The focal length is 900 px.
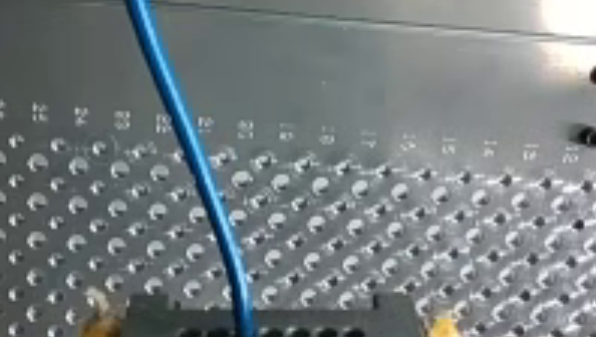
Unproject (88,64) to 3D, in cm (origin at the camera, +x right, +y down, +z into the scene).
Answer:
(-9.9, -4.9, 42.8)

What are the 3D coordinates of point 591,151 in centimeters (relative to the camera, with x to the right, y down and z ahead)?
(14.3, -0.8, 45.2)

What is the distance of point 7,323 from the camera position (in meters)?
0.458

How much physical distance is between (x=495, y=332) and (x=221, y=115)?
0.182m

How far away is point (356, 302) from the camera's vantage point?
0.465 m

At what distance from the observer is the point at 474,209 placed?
45.6 centimetres

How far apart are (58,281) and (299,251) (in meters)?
0.124

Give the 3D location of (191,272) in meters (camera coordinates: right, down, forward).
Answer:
(-0.054, 0.053, 0.456)

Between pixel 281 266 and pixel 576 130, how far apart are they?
0.158m

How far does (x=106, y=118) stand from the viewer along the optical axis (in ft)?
1.426

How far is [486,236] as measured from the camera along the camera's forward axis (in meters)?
0.460

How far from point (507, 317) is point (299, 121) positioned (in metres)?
0.151

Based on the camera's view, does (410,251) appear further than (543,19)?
Yes

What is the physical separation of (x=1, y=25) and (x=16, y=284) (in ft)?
0.424

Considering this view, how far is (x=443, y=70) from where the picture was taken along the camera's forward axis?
1.436 feet

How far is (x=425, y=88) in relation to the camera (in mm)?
440

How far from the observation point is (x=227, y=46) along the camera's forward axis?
0.429 meters

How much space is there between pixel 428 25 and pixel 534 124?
0.234 ft

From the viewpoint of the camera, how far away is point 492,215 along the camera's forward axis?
0.459m
